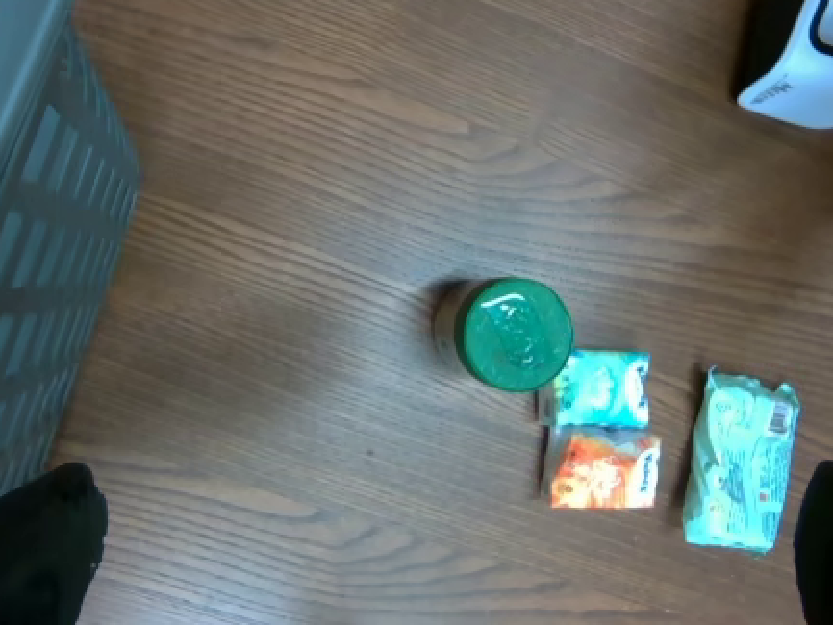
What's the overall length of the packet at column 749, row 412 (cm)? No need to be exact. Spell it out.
twelve centimetres
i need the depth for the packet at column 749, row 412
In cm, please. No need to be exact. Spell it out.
forty-four centimetres
